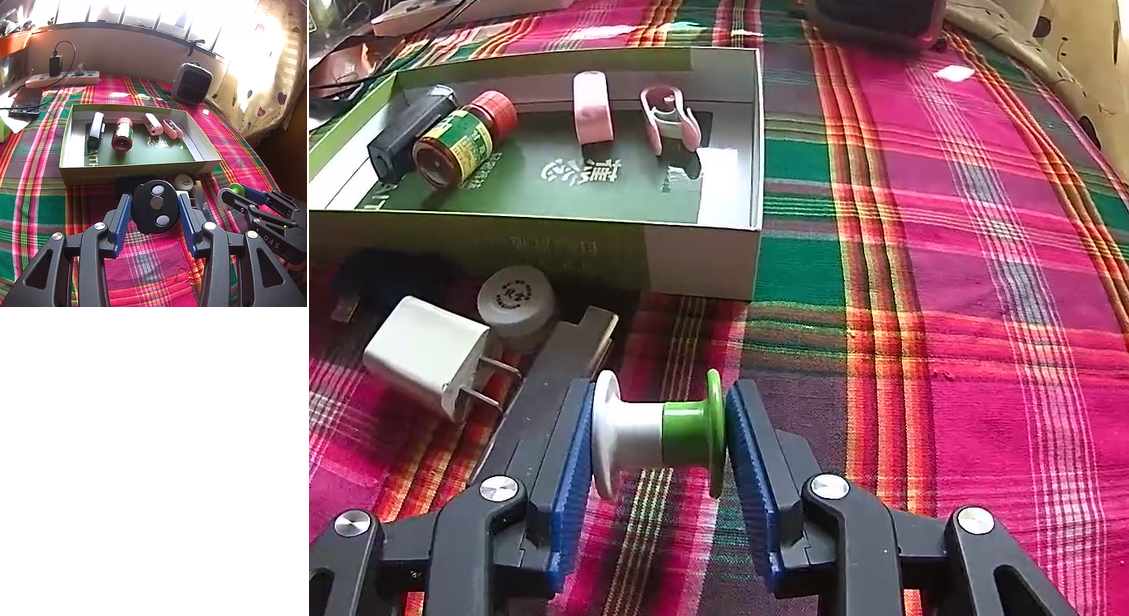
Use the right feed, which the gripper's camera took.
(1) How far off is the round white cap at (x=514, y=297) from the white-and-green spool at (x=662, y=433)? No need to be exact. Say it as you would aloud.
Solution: Eight centimetres
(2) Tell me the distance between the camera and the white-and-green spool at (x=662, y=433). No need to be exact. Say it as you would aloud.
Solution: Eleven centimetres
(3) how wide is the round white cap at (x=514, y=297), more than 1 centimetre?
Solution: Yes
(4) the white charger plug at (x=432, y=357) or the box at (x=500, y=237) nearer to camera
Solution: The white charger plug
